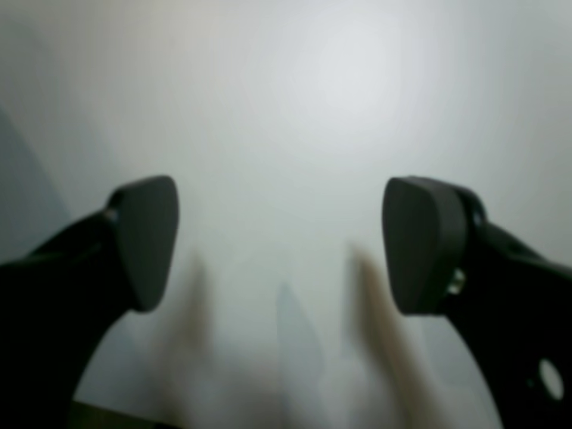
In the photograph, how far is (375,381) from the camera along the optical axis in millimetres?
172

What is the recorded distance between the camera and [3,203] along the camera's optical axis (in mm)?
206

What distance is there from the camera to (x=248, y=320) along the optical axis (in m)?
0.186

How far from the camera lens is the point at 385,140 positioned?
17.5 centimetres

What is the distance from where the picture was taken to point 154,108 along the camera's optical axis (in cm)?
19.8

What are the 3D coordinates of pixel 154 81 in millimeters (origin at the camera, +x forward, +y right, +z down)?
(199, -81, -82)

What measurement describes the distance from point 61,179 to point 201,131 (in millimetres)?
94

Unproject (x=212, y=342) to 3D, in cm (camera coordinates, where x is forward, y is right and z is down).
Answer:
(18.9, -4.3, 7.5)

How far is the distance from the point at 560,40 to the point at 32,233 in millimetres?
317

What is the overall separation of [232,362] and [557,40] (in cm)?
24.3

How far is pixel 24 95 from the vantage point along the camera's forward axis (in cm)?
20.5

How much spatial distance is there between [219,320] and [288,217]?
0.238 feet

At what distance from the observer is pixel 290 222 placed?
0.184 m

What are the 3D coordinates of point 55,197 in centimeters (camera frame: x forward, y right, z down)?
(20.0, -14.4, -1.1)

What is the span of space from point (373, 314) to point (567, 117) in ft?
0.452

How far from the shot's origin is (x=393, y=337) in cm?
17.1

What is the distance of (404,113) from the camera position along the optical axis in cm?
17.3

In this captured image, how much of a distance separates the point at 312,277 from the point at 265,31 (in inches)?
5.68
